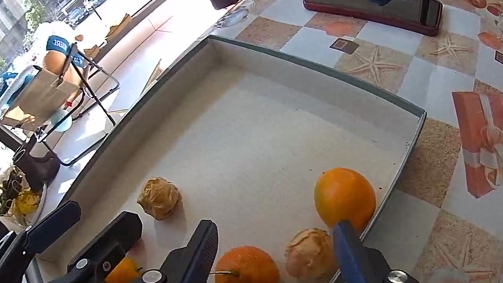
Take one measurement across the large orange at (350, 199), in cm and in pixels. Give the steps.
Real span ~ 3.4 cm
Edges: (314, 193), (375, 204)
Span in pixels = sqrt((375 - 314)**2 + (204 - 193)**2) = 62 px
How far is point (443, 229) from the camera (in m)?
0.14
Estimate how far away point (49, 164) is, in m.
1.13
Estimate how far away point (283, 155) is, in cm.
18.9
